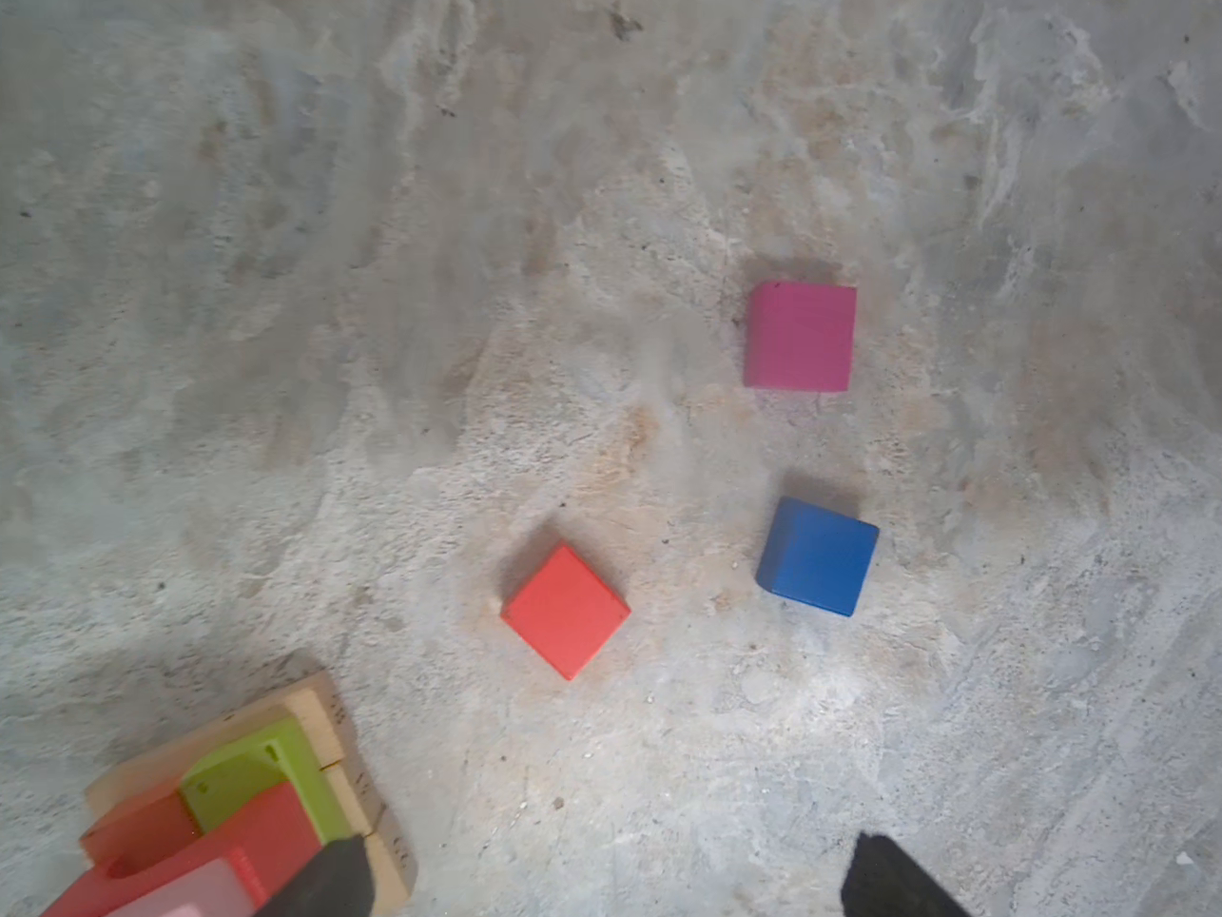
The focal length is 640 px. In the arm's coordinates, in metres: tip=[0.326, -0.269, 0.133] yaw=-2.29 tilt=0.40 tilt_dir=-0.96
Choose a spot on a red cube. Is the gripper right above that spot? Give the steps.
Red cube: pixel (568, 612)
Spot straight below the gripper: (573, 644)
Offset right in the image ≈ -0.002 m
Offset up in the image ≈ 0.010 m
Image right, in the arm's axes = (cos(yaw), sin(yaw)) = (cos(-2.29), sin(-2.29)) = (-0.659, -0.752)
Image up, in the arm's axes = (-sin(yaw), cos(yaw)) = (0.752, -0.659)
Move = offset right × image right + offset up × image up = -0.002 × (-0.659, -0.752) + 0.010 × (0.752, -0.659) = (0.009, -0.005) m
Goal = tip + move = (0.326, -0.269) + (0.009, -0.005) = (0.335, -0.274) m
Length of the move = √(0.009² + (-0.005)²) = 0.010 m
Lined up (within 0.02 m)? 0.010 < 0.02, so yes
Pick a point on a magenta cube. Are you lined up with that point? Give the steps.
Magenta cube: pixel (803, 318)
Spot straight below the gripper: (573, 644)
Offset right in the image ≈ 0.070 m
Offset up in the image ≈ 0.095 m
Image right, in the arm's axes = (cos(yaw), sin(yaw)) = (cos(-2.29), sin(-2.29)) = (-0.659, -0.752)
Image up, in the arm's axes = (-sin(yaw), cos(yaw)) = (0.752, -0.659)
Move = offset right × image right + offset up × image up = 0.070 × (-0.659, -0.752) + 0.095 × (0.752, -0.659) = (0.025, -0.115) m
Goal = tip + move = (0.326, -0.269) + (0.025, -0.115) = (0.351, -0.384) m
Length of the move = √(0.025² + (-0.115)²) = 0.118 m
Lined up (within 0.02 m)? 0.118 ≥ 0.02, so no
